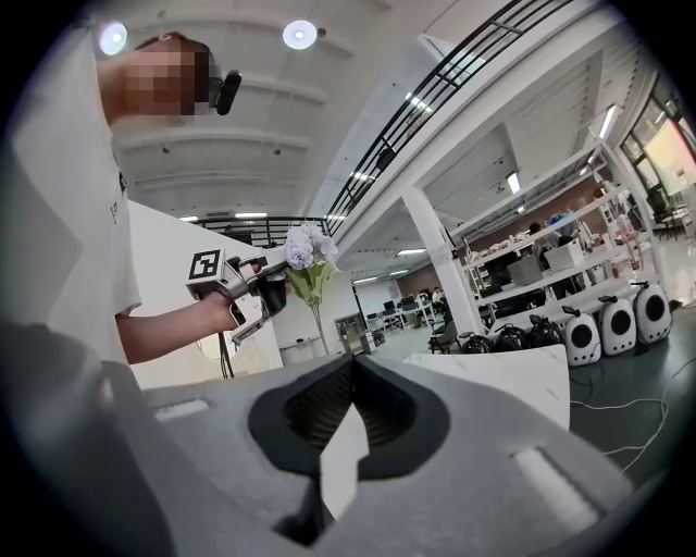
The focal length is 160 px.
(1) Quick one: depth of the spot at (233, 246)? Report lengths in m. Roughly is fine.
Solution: 1.58 metres.
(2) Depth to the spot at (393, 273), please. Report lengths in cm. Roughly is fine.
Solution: 583 centimetres.
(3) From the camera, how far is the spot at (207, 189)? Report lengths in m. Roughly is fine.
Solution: 4.28 metres.
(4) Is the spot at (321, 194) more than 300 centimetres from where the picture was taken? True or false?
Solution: True.
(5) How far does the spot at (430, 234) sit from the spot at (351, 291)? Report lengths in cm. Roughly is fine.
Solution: 388 centimetres.
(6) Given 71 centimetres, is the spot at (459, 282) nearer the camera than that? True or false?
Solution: False.
